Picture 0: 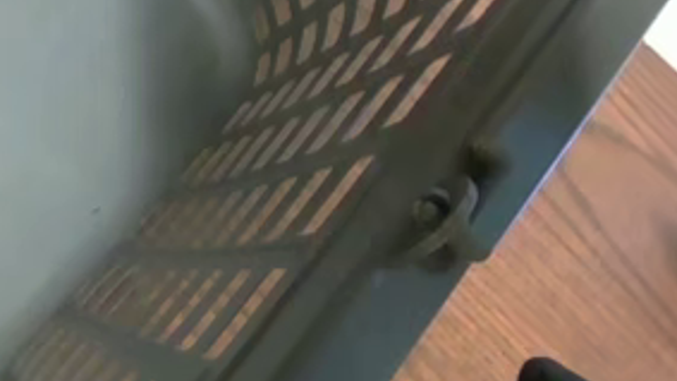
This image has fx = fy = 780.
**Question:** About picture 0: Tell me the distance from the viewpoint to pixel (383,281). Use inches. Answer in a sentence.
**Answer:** I'd estimate 5 inches.

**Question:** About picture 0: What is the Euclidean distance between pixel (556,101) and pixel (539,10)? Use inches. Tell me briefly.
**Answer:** Just about 1 inch.

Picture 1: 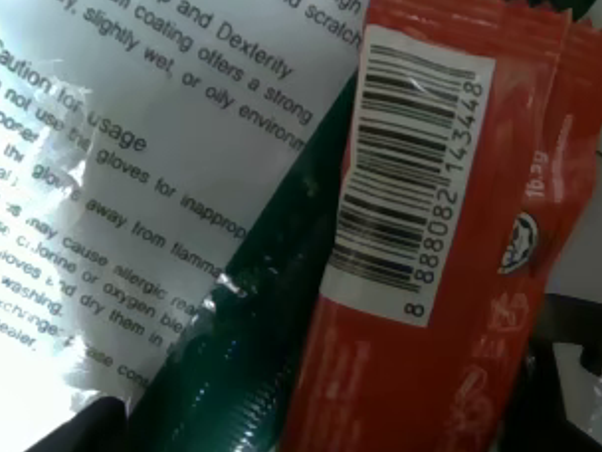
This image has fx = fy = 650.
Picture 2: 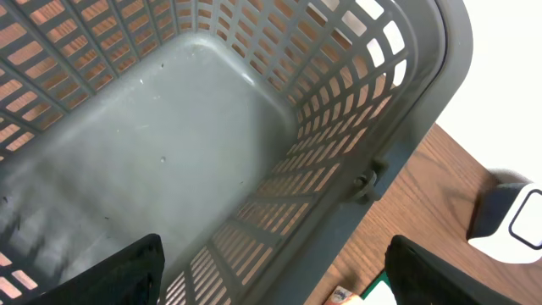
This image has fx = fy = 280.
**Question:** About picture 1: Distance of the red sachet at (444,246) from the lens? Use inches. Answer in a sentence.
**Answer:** The red sachet at (444,246) sits about 3 inches away.

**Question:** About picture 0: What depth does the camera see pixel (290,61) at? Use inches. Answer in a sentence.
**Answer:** That's 15 inches.

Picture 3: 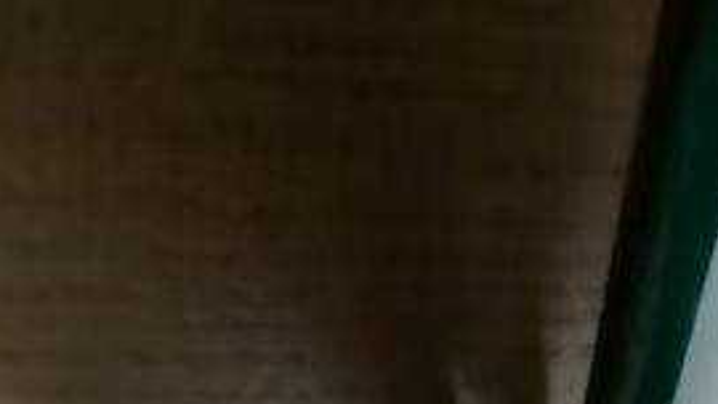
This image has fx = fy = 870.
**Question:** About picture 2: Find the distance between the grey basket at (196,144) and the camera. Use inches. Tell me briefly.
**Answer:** Roughly 15 inches.

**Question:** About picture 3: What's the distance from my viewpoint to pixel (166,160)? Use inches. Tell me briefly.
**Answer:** Roughly 3 inches from the viewpoint.

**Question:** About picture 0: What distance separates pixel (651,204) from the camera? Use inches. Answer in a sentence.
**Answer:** It's 22 inches away.

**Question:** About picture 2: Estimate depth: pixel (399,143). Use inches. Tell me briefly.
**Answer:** Estimated at 6 inches.

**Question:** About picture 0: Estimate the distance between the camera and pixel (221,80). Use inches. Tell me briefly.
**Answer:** Somewhere near 16 inches.

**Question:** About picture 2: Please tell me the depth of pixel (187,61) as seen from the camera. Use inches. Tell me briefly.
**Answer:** Roughly 16 inches.

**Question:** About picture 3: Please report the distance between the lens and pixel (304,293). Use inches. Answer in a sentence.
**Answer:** The camera is 3 inches from pixel (304,293).

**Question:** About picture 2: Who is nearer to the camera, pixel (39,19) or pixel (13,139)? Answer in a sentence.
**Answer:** Pixel (39,19) is closer to the camera.

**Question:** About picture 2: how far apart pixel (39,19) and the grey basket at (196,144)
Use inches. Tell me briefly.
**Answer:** Best guess: 8 inches.

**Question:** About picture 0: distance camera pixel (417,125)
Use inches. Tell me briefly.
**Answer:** Roughly 6 inches from the viewpoint.

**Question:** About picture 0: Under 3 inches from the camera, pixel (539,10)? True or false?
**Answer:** false

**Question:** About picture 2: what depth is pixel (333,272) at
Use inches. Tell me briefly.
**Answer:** Around 16 inches.

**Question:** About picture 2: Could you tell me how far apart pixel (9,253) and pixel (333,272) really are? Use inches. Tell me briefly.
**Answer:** Just about 15 inches.

